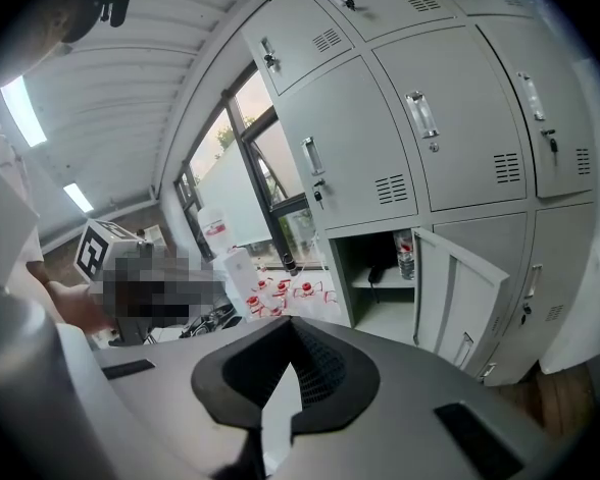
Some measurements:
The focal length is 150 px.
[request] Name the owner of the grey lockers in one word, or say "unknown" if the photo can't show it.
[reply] Unknown
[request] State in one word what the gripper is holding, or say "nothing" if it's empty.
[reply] Nothing
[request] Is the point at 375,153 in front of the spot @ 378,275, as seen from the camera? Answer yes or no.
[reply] yes
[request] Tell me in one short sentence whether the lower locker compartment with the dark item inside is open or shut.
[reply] The compartment is open, with its door swung outward.
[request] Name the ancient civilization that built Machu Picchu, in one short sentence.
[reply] Machu Picchu was built by the Inca.
